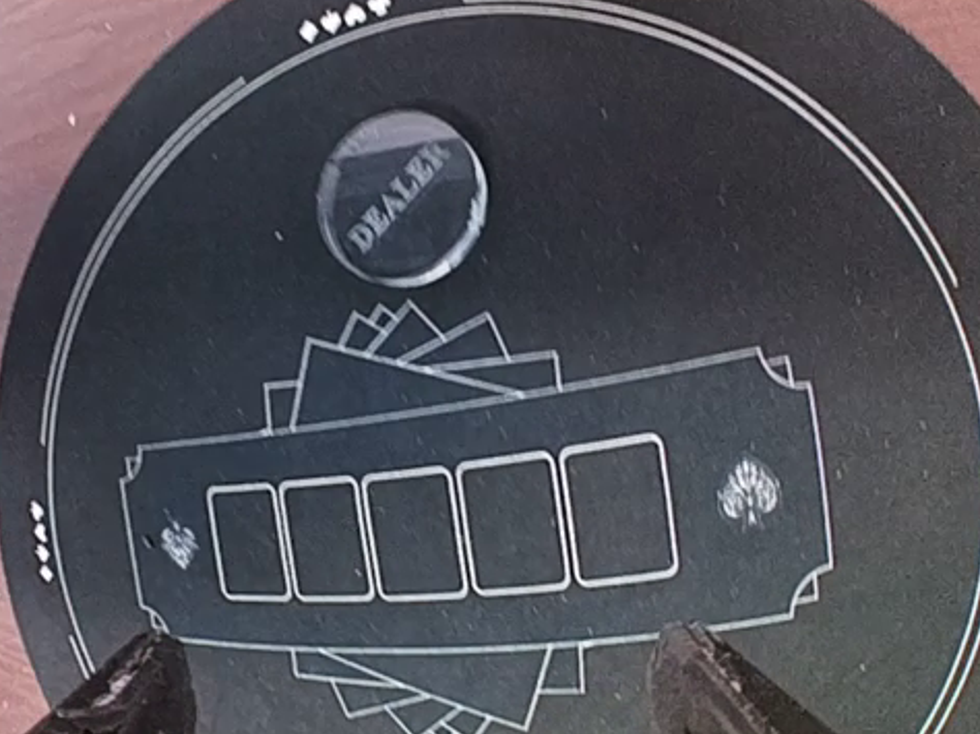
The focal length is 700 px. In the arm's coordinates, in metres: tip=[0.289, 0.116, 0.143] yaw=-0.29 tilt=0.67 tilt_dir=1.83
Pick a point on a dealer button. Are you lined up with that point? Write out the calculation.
Dealer button: pixel (400, 195)
Going straight down, the gripper lands at: (577, 522)
Offset right in the picture ~ -0.056 m
Offset up in the picture ~ 0.112 m
Picture right, in the arm's axes = (cos(yaw), sin(yaw)) = (cos(-0.29), sin(-0.29)) = (0.958, -0.286)
Picture up, in the arm's axes = (-sin(yaw), cos(yaw)) = (0.286, 0.958)
Move = offset right * picture right + offset up * picture up = -0.056 * (0.958, -0.286) + 0.112 * (0.286, 0.958) = (-0.022, 0.123) m
New position = tip + move = (0.289, 0.116) + (-0.022, 0.123) = (0.267, 0.239) m
Length of the move = sqrt((-0.022)**2 + 0.123**2) = 0.125 m
Lined up (within 0.02 m)? 0.125 >= 0.02, so no
